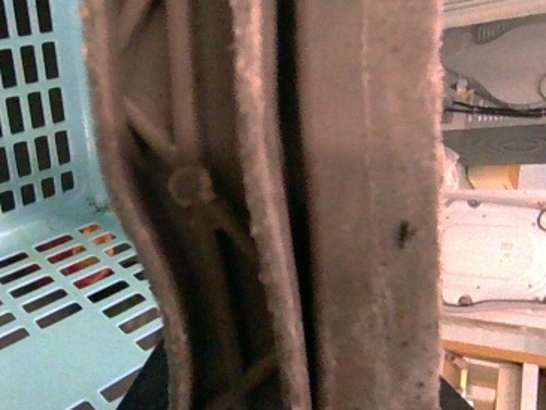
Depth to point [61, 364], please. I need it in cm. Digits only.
26.0
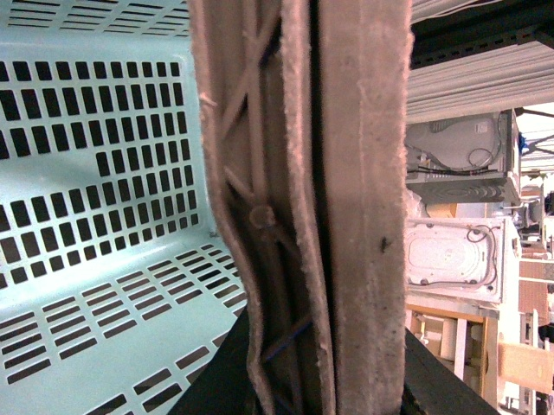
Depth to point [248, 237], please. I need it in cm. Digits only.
8.1
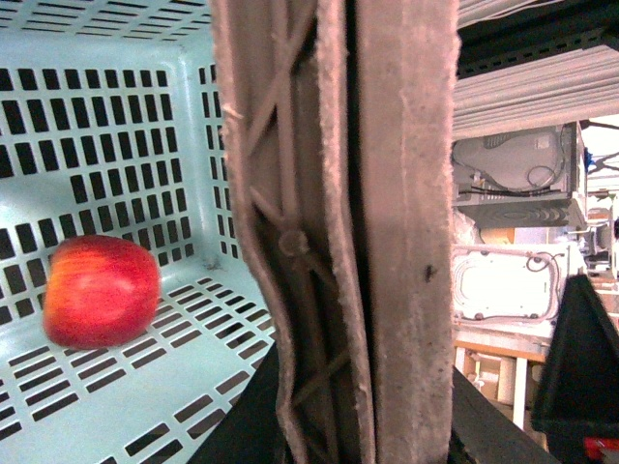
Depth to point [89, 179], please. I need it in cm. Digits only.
29.6
